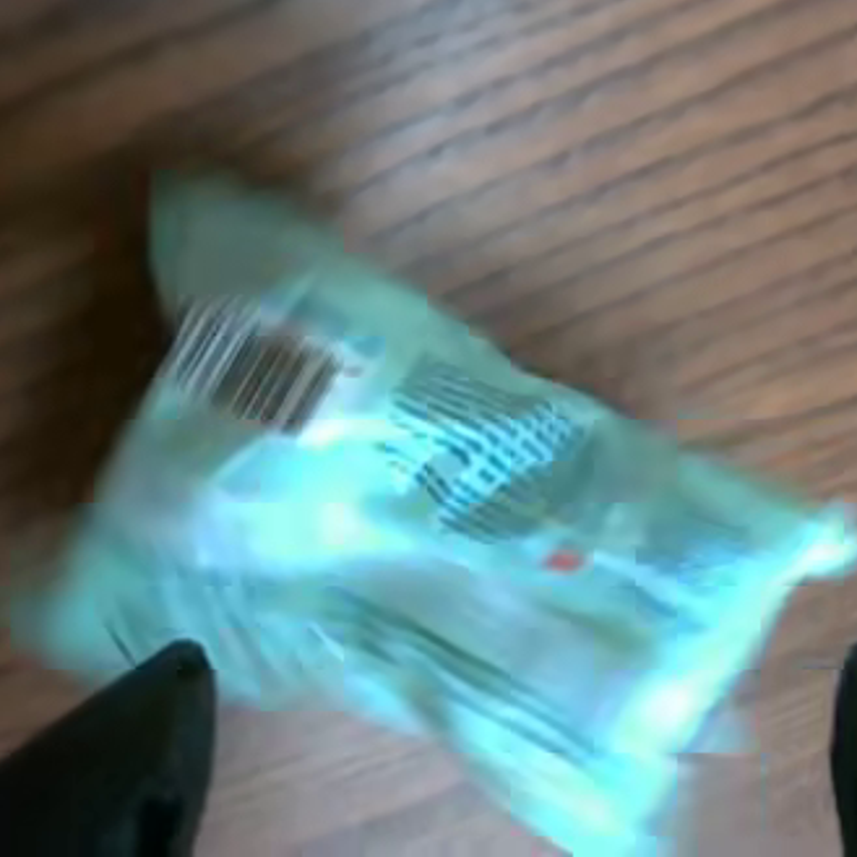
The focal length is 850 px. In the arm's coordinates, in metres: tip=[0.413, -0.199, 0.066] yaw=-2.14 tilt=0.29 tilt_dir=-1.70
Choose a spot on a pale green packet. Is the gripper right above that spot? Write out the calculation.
Pale green packet: at (449, 558)
Where the gripper would land: (444, 531)
Offset right in the image ≈ 0.001 m
Offset up in the image ≈ -0.005 m
Image right, in the arm's axes = (cos(yaw), sin(yaw)) = (cos(-2.14), sin(-2.14)) = (-0.539, -0.842)
Image up, in the arm's axes = (-sin(yaw), cos(yaw)) = (0.842, -0.539)
Move = offset right * image right + offset up * image up = 0.001 * (-0.539, -0.842) + (-0.005) * (0.842, -0.539) = (-0.005, 0.002) m
New position = tip + move = (0.413, -0.199) + (-0.005, 0.002) = (0.408, -0.197) m
Length of the move = sqrt((-0.005)^2 + 0.002^2) = 0.005 m
Lined up (within 0.02 m)? 0.005 < 0.02, so yes
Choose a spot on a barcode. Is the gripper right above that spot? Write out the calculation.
Barcode: at (246, 363)
Where the gripper would land: (444, 531)
Offset right in the image ≈ -0.026 m
Offset up in the image ≈ 0.028 m
Image right, in the arm's axes = (cos(yaw), sin(yaw)) = (cos(-2.14), sin(-2.14)) = (-0.539, -0.842)
Image up, in the arm's axes = (-sin(yaw), cos(yaw)) = (0.842, -0.539)
Move = offset right * image right + offset up * image up = -0.026 * (-0.539, -0.842) + 0.028 * (0.842, -0.539) = (0.038, 0.007) m
New position = tip + move = (0.413, -0.199) + (0.038, 0.007) = (0.451, -0.192) m
Length of the move = sqrt(0.038^2 + 0.007^2) = 0.039 m
Lined up (within 0.02 m)? 0.039 >= 0.02, so no
